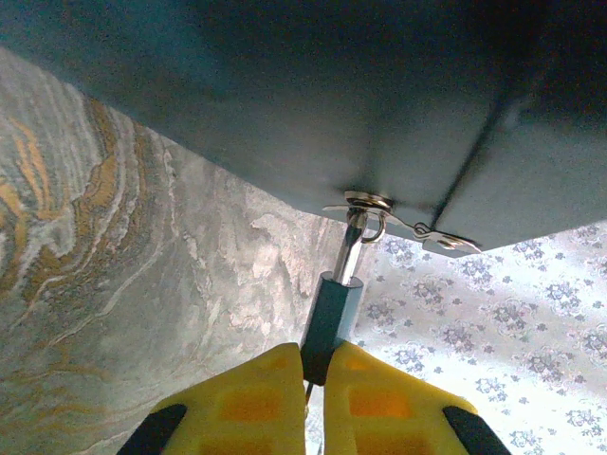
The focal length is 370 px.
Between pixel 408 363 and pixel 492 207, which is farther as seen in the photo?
pixel 408 363

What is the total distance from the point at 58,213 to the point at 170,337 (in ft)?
0.182

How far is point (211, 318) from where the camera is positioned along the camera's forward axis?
0.417ft

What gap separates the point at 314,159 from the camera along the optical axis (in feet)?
0.234

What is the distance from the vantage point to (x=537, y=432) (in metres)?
0.526

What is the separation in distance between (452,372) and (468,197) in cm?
58.9

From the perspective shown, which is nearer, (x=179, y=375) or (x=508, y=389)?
(x=179, y=375)

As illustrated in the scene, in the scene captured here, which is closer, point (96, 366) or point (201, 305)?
point (96, 366)

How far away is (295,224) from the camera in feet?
0.610

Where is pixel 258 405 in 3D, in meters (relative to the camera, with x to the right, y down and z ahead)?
(-0.008, 0.034, 0.072)

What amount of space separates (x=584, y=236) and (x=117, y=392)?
669 mm

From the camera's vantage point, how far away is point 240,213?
126mm

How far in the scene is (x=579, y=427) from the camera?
51.7 cm

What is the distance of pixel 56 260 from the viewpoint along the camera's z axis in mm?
64

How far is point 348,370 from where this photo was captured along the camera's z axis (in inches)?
3.02

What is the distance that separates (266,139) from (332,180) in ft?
0.070

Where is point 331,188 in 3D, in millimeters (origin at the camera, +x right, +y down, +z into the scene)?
(7, -10, 90)
